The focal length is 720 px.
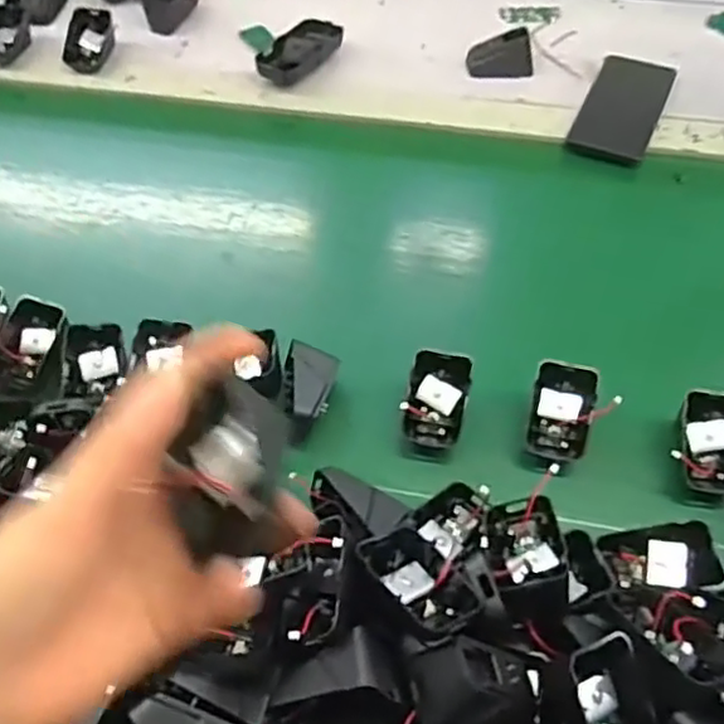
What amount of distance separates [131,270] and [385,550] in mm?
392

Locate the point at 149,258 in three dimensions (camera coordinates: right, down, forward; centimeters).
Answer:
(-19.6, -9.5, 65.4)

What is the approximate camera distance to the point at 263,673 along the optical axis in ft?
1.270

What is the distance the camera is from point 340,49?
813 mm

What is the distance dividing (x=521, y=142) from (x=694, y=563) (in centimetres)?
45.8

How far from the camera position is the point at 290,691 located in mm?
370

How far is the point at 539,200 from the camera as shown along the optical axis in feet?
2.496

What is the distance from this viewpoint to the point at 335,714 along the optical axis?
38.8cm

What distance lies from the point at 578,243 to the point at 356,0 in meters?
0.408

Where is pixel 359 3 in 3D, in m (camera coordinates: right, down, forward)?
(-0.004, -0.431, 0.877)

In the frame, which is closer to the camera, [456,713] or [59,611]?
[59,611]

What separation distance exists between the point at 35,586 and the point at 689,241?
0.668 meters

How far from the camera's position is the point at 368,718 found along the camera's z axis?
387mm

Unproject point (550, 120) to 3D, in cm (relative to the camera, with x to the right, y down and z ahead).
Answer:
(18.9, -24.3, 73.7)

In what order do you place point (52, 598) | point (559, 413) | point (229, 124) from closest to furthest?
1. point (52, 598)
2. point (559, 413)
3. point (229, 124)

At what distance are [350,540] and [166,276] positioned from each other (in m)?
0.359

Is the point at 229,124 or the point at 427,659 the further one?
the point at 229,124

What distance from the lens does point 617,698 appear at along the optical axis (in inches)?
14.83

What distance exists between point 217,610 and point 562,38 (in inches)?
30.87

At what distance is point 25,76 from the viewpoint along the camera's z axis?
761 millimetres

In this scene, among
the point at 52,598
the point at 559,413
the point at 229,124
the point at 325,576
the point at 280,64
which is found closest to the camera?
the point at 52,598

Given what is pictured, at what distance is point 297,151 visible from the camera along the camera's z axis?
854 millimetres

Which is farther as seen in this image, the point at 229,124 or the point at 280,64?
the point at 229,124
